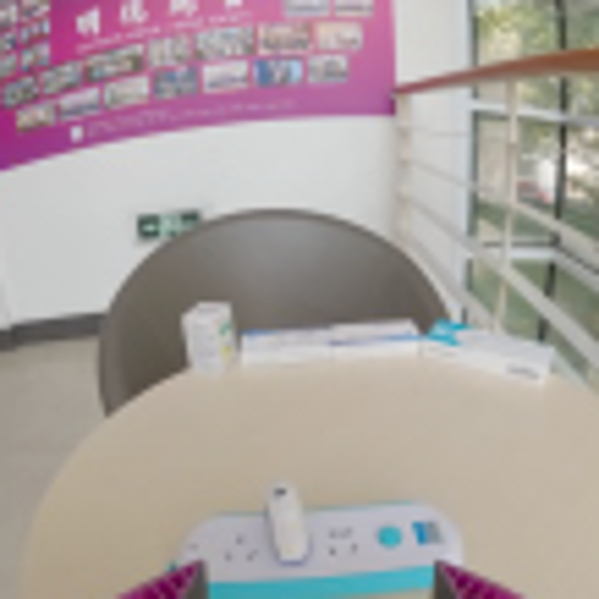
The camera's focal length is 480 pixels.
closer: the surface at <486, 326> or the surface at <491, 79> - the surface at <491, 79>
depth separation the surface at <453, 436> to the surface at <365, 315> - 75.0cm
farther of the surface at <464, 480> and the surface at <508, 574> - the surface at <464, 480>
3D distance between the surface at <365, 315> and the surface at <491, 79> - 69.0cm
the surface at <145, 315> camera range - 107.8cm
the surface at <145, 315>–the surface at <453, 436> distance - 83.0cm
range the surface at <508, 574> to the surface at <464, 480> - 10.2cm
